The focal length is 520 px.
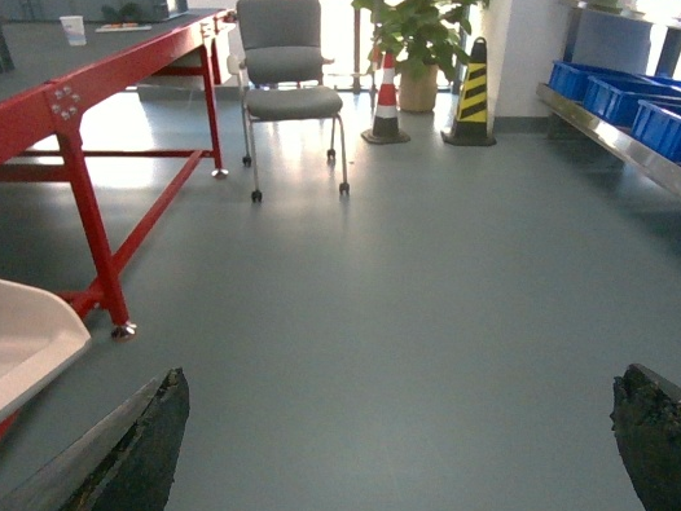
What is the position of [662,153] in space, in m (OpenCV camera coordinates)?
(1.325, -0.422, 2.115)

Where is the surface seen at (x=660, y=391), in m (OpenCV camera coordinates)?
(0.054, 0.023, 0.086)

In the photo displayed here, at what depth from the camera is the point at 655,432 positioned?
0.271 feet

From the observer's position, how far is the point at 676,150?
2.048 m

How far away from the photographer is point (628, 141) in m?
2.308

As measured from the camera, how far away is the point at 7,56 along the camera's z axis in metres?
1.373

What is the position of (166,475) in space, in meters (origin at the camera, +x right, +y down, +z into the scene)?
(-0.031, 0.039, 0.090)

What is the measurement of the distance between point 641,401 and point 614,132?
2.722 meters

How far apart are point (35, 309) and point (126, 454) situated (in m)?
0.270

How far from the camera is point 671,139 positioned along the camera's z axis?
6.809 ft

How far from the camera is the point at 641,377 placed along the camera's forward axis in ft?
0.299

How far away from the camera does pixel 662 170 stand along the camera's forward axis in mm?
2065

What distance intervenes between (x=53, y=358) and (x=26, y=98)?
42.51 inches

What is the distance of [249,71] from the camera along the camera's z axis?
8.629ft

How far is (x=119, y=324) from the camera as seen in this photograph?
5.377ft
